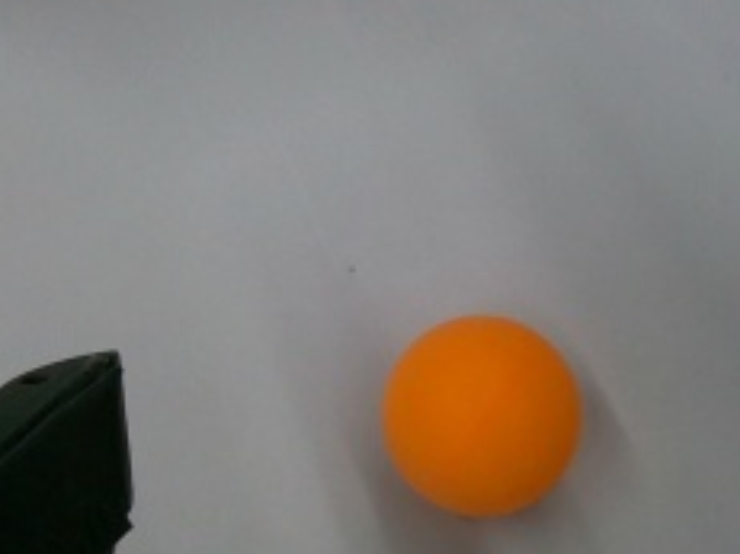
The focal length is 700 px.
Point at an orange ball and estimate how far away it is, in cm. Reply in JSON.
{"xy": [485, 398], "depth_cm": 12.6}
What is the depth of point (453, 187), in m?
0.184
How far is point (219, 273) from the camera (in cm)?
18.0
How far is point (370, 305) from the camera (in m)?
0.174
